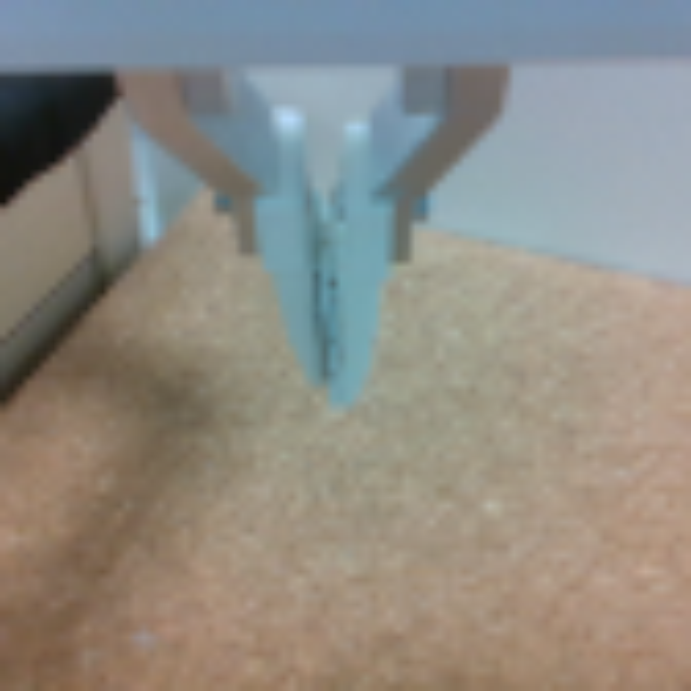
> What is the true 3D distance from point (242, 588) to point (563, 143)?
Somewhere around 255 mm.
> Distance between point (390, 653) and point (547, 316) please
Looks like 194 mm.
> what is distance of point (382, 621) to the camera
That's 297 mm.
